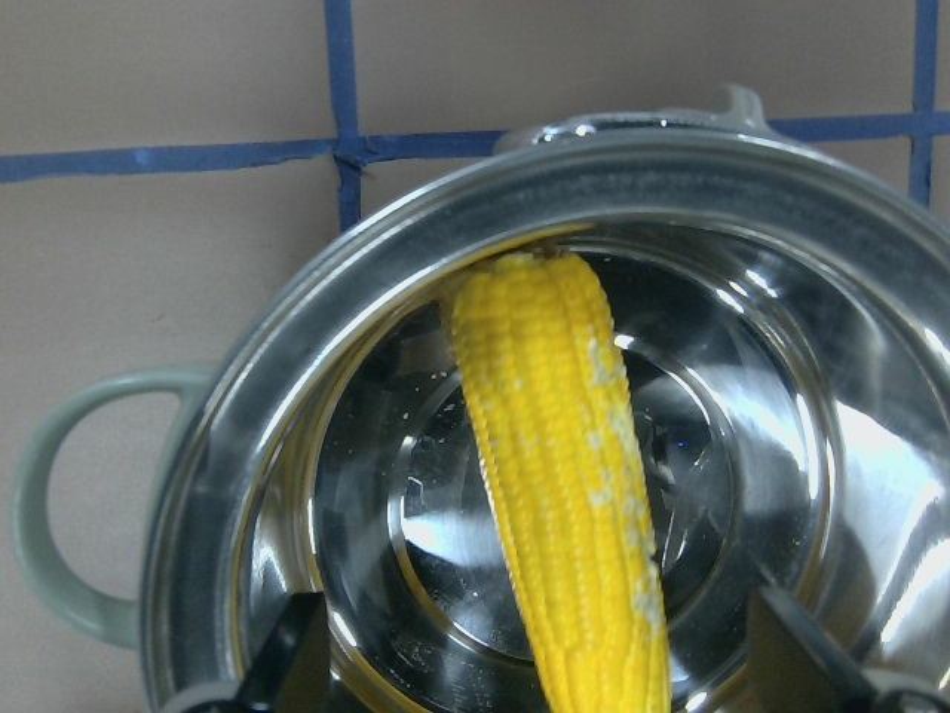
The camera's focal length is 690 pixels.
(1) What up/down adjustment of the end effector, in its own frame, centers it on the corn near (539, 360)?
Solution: 2 inches up
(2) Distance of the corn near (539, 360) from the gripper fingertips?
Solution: 3 inches
